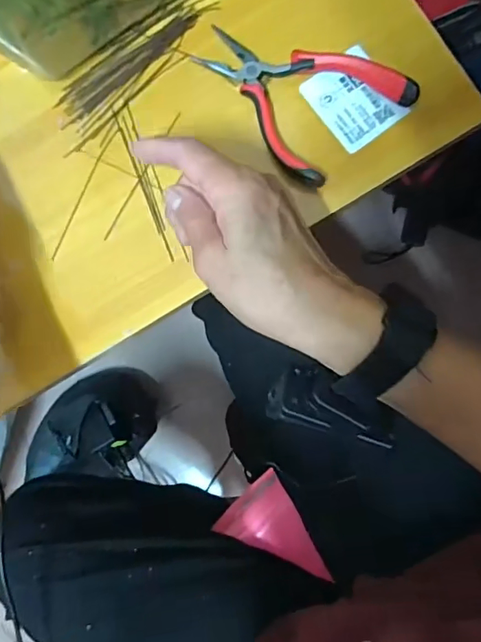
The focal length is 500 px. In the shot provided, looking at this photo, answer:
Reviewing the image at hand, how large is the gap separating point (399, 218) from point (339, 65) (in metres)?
0.53

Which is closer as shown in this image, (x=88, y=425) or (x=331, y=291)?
(x=331, y=291)

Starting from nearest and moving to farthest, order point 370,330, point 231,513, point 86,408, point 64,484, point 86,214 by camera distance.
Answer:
point 370,330, point 86,214, point 64,484, point 231,513, point 86,408

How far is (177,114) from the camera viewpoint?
13.71 inches

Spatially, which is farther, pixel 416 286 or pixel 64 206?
pixel 416 286

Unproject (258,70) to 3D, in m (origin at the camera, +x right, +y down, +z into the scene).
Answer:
(0.012, -0.166, 0.330)

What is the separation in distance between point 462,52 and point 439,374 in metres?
0.58

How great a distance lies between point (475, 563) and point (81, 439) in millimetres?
614

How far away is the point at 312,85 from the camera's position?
13.15 inches

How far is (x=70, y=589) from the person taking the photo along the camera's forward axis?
41.9 centimetres

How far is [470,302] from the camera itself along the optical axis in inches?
31.25

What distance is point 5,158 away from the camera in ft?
1.16

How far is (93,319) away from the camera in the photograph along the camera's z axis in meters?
0.34

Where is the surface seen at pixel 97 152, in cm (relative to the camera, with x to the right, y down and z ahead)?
(-9.9, -11.7, 34.7)

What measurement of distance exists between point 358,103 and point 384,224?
1.751ft

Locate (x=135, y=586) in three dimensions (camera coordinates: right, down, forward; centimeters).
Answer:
(-9.5, 23.9, 44.8)

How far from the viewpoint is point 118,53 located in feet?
1.15

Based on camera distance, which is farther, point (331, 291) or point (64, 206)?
point (64, 206)

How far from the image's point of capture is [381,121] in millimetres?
328

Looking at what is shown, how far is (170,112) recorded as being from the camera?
0.35 meters

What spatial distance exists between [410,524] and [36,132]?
1.335 feet

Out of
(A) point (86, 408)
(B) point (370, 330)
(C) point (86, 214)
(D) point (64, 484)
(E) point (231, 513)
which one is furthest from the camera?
(A) point (86, 408)
